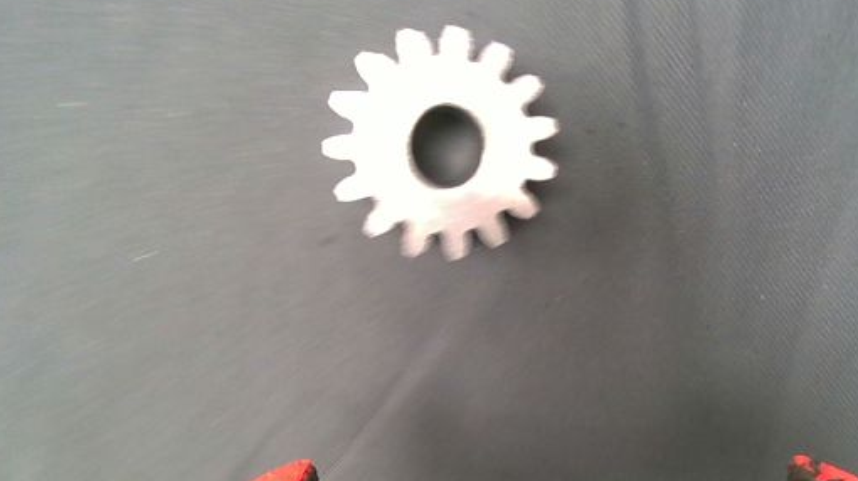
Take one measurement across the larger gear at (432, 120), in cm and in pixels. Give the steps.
Actual span ≈ 4.1 cm
Endpoints: (403, 30), (470, 233)
Apparent span = √((470 - 403)² + (233 - 30)²) = 214 px
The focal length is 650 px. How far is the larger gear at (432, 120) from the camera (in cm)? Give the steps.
Depth = focal length · actual span / apparent span = 650 · 4.1 / 214 = 12.5 cm
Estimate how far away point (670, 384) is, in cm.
16.4
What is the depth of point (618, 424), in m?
0.165
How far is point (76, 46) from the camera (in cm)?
13.3
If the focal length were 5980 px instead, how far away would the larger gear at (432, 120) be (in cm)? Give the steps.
Depth = focal length · actual span / apparent span = 5980 · 4.1 / 214 = 114.6 cm
